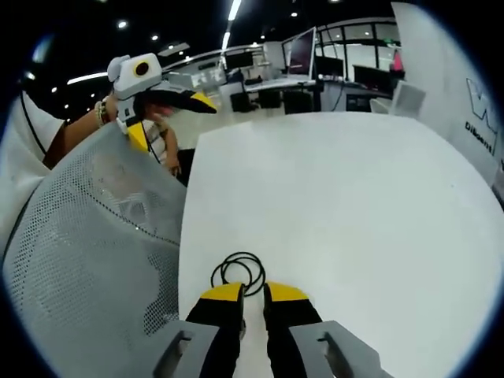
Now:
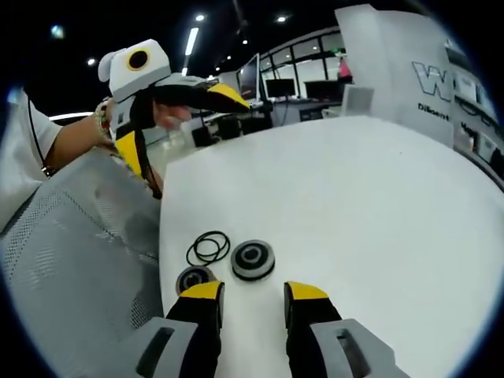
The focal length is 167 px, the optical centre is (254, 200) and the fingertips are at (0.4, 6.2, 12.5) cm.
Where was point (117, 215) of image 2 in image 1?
[132, 198]
